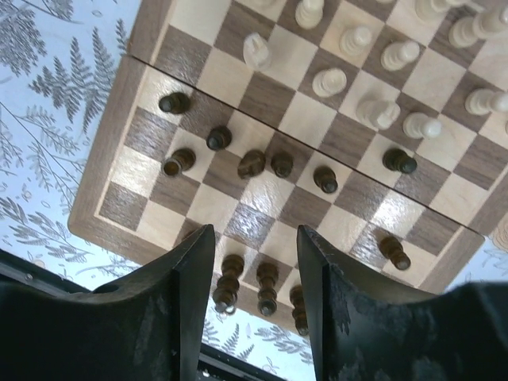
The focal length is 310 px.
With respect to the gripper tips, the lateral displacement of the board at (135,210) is 9.0 cm left.
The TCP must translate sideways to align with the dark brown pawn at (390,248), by 9.8 cm right.
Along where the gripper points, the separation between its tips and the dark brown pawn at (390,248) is 3.2 cm.
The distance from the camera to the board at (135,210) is 23.5 cm.
